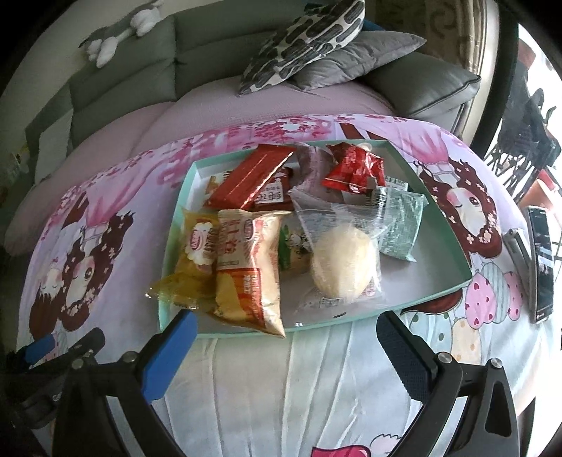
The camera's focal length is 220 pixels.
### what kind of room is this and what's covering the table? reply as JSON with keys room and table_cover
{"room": "living area with a sofa", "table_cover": "pink and white tablecloth with cartoon animals"}

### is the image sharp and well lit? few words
mostly sharp, bright daylight

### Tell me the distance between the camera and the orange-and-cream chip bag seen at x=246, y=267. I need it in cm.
13.9

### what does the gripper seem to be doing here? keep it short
picking or sorting packaged food

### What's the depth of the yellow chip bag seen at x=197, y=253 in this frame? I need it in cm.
15.9

